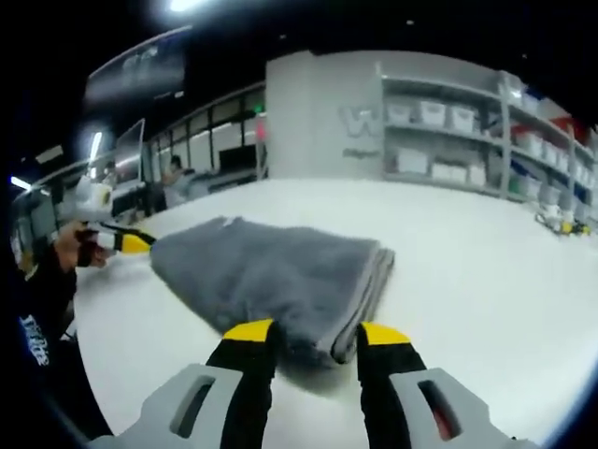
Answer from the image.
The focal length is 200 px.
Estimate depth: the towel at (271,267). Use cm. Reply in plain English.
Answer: The estimated depth of the towel at (271,267) from the camera is 18.8 cm.
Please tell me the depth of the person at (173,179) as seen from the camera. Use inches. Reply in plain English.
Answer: Relative to the camera, the person at (173,179) sits at a depth of 94.2 in.
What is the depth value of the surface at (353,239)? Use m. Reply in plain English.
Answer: The surface at (353,239) has a depth from the camera of 0.243 m.
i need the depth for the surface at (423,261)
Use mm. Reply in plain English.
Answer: In this image, the depth of the surface at (423,261) is roughly 247 mm.
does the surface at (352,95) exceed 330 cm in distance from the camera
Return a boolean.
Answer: false
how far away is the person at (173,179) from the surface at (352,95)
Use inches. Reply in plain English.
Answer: In the real scene, the surface at (352,95) and the person at (173,179) are separated by 114.0 in, point to point.
